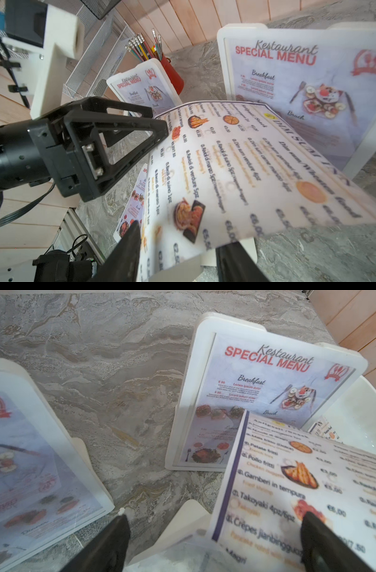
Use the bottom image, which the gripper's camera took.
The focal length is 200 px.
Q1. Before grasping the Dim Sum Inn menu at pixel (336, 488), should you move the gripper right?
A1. Yes.

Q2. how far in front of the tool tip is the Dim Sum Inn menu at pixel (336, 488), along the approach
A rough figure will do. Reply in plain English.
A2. Ignoring sideways offset, the Dim Sum Inn menu at pixel (336, 488) is ahead of the fingertips along the gripper's axis by 3 centimeters.

